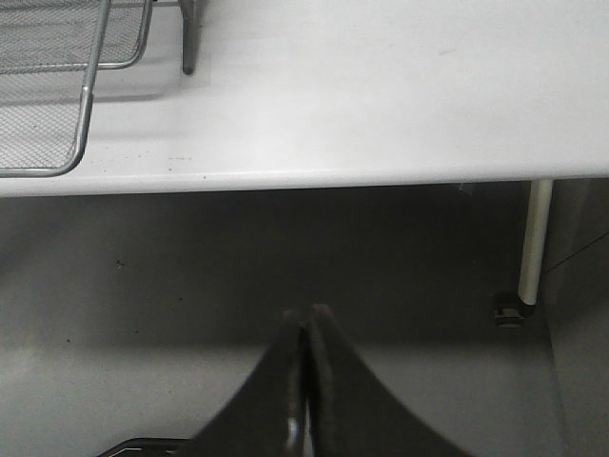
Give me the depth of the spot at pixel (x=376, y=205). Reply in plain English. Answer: The depth is 46.4 in.
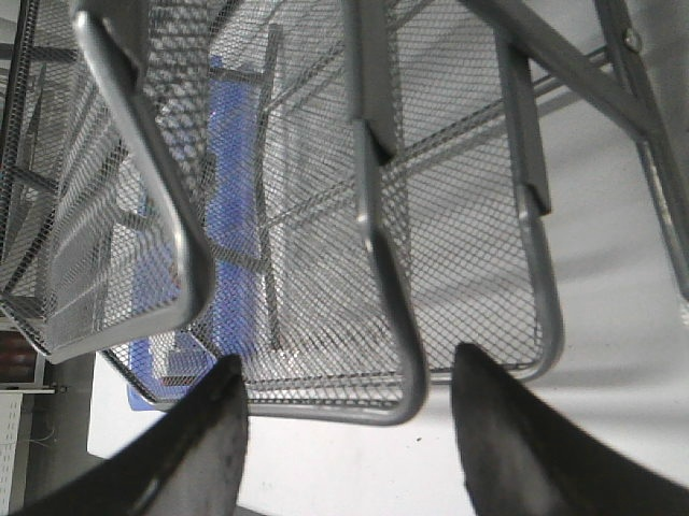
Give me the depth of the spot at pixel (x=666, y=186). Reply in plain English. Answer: The depth is 7.3 in.
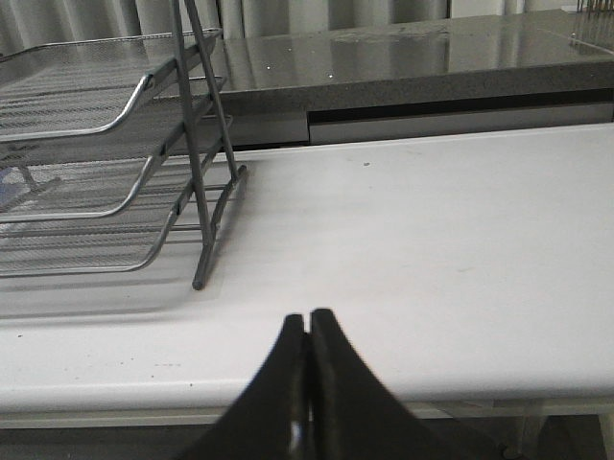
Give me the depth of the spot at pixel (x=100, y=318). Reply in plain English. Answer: The depth is 16.6 in.
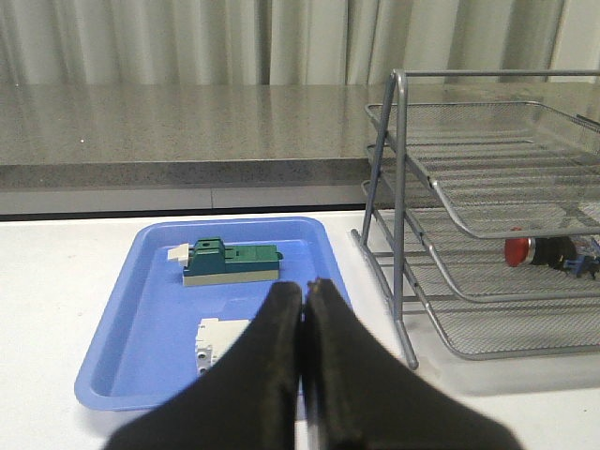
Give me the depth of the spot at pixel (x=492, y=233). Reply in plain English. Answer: The depth is 14.9 in.
